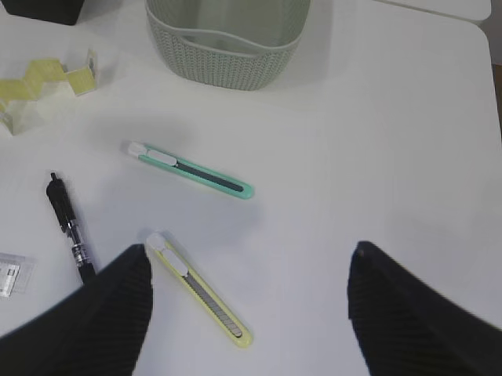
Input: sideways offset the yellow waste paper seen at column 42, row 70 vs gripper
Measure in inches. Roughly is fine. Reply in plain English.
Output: The arm's lateral step to align the jaws with the yellow waste paper seen at column 42, row 70 is 8 in to the left.
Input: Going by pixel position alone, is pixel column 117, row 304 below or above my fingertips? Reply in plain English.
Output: In the photo, pixel column 117, row 304 is below the fingertips.
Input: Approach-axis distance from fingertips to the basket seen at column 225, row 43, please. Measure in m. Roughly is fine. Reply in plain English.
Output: The forward distance from the fingertips along the gripper's pointing direction to the basket seen at column 225, row 43 is 0.27 m.
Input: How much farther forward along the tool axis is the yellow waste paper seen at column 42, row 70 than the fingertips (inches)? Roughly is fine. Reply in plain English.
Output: To be level with the yellow waste paper seen at column 42, row 70, the gripper must still advance 12 in.
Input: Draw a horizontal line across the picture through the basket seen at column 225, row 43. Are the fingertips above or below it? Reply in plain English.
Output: In the picture, the fingertips are below the basket seen at column 225, row 43.
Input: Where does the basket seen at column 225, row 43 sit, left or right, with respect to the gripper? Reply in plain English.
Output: Relative to the end effector, the basket seen at column 225, row 43 falls on the left.
